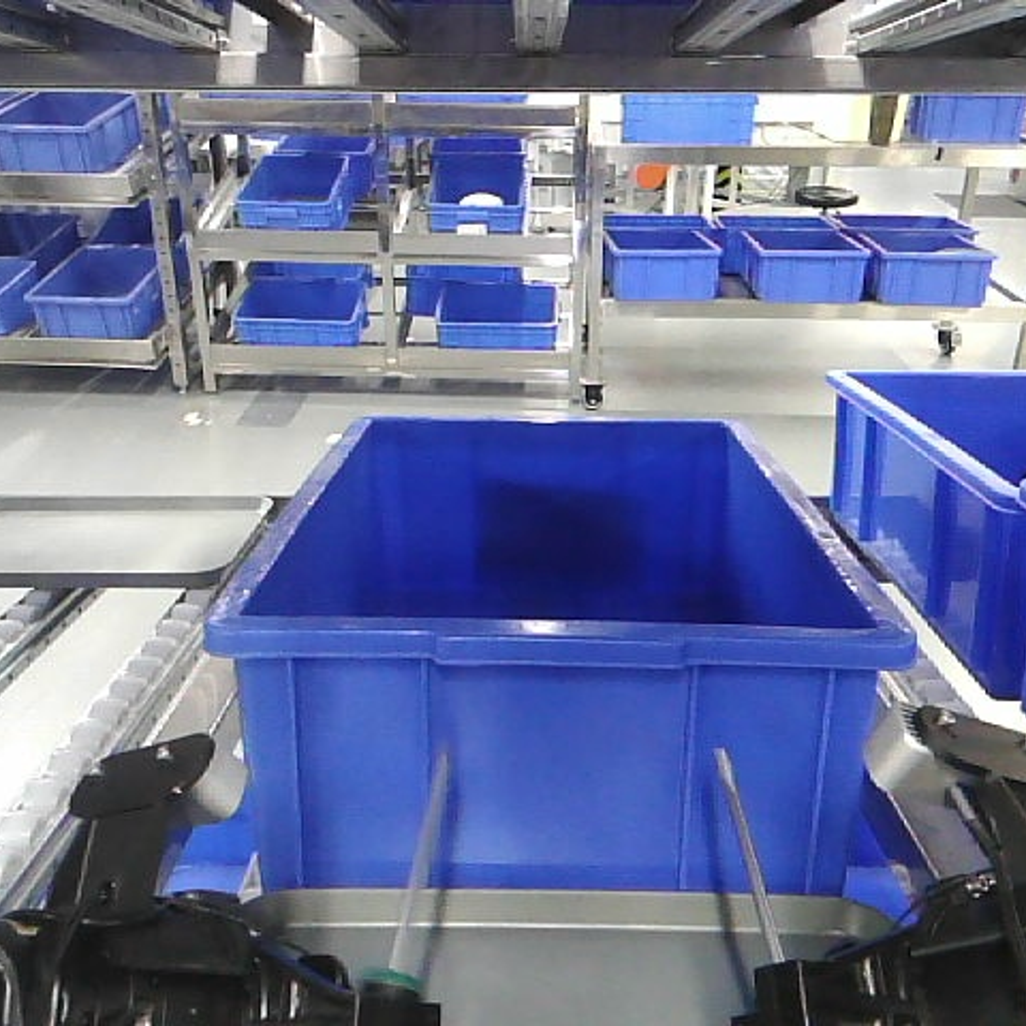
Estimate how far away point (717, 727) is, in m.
0.541
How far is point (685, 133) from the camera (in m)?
3.277
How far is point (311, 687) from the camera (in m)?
0.534
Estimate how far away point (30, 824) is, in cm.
65.4
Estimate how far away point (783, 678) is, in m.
0.529
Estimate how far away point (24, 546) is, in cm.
112.9
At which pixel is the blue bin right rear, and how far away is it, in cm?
(935, 503), 90.4 cm
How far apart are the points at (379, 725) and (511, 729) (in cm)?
6.9
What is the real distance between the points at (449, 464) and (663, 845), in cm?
48.3
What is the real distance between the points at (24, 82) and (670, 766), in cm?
89.8
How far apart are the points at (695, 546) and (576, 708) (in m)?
0.461
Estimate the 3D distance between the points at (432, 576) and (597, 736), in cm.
46.9
